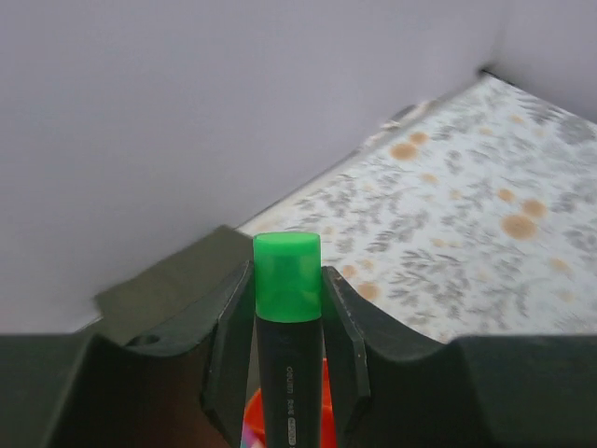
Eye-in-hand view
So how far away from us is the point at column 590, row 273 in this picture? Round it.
In camera coordinates, the point at column 590, row 273 has a depth of 0.43 m.
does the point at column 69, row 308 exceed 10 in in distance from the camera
yes
